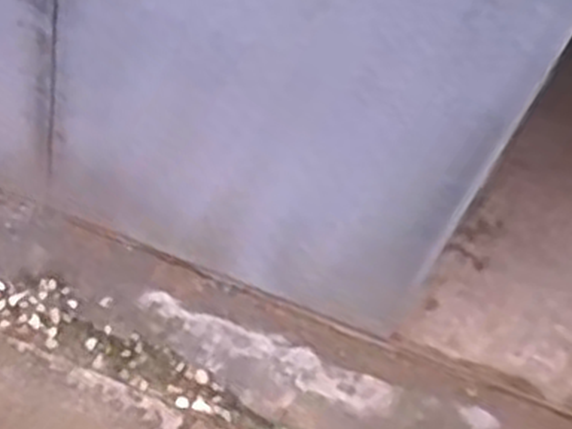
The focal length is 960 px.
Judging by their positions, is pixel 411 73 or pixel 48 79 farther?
pixel 48 79

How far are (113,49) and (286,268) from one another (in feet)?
1.566

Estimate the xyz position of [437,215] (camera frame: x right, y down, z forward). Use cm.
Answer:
(19.6, 0.4, 140.1)

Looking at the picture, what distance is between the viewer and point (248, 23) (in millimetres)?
1277

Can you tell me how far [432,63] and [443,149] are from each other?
13.2cm

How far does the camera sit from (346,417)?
5.177 feet

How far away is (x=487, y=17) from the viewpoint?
3.780ft

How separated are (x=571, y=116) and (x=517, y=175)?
18.1 cm

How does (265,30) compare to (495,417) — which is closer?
(265,30)

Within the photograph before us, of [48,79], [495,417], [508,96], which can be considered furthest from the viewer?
[495,417]

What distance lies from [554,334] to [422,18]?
0.813m

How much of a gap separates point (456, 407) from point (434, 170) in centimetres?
45.9

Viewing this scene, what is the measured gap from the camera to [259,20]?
126.9 cm

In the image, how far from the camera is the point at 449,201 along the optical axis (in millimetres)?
1370

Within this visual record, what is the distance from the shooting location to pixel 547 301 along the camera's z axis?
1.851 meters

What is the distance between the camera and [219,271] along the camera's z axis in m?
1.659

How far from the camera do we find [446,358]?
5.499 ft

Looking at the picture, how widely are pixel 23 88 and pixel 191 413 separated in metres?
0.585

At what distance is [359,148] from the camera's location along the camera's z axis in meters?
1.389

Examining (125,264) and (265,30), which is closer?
(265,30)

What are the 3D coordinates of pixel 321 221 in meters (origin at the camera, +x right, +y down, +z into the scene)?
(0.047, 0.012, 1.517)

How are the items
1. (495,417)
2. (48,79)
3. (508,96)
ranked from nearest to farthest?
(508,96)
(48,79)
(495,417)

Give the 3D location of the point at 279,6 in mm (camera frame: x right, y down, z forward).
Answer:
(-14, -256, 1245)
